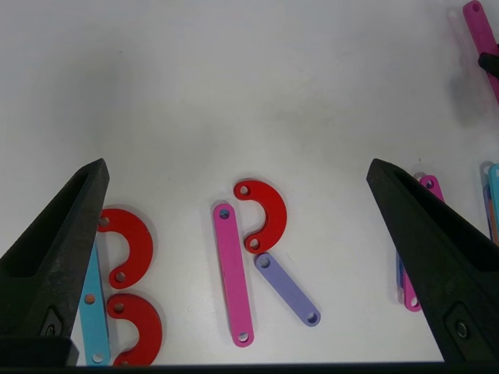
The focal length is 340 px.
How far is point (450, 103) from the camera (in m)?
0.352
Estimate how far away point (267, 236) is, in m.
0.312
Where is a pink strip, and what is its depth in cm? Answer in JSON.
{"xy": [235, 289], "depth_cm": 30.3}
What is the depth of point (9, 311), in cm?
6.7
